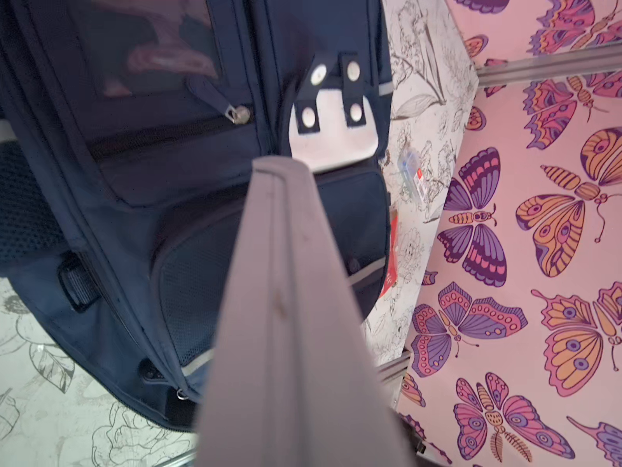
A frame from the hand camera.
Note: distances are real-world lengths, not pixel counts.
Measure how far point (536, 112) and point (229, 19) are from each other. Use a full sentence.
In the real scene, point (536, 112) and point (229, 19) are separated by 31.4 in, point to point.
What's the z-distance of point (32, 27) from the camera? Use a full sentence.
Relative to the camera, point (32, 27) sits at a depth of 4.3 in.
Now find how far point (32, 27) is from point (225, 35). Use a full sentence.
The real-world distance between point (225, 35) and point (32, 27) is approximately 4.1 in.
